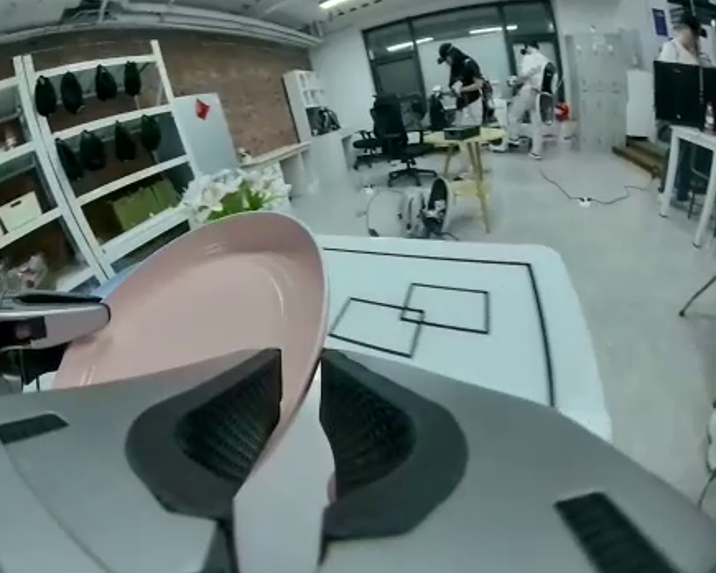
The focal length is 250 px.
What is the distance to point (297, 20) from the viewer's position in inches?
108.35

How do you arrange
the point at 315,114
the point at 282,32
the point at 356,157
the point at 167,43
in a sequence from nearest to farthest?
the point at 167,43, the point at 282,32, the point at 315,114, the point at 356,157

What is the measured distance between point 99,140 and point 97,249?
27.53 inches

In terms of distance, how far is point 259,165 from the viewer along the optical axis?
2387 mm

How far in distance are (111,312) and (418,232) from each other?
1845 millimetres

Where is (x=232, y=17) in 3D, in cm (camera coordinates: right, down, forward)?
(-129.8, -308.7, 158.2)

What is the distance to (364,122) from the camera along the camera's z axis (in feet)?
14.515

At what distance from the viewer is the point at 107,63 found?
66.5 centimetres

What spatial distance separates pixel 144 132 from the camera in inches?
42.21

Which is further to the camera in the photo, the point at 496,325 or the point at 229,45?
the point at 229,45

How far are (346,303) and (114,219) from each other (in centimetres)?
220.1

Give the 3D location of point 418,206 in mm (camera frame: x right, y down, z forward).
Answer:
(459, -564, 1780)

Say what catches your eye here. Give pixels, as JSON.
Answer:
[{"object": "plate", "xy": [208, 295]}]

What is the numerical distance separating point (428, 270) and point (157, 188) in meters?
2.173

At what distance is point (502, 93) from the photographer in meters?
3.408

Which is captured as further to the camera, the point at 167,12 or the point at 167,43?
the point at 167,43

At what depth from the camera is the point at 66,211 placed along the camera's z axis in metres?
0.784

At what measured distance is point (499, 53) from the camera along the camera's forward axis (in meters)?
3.042
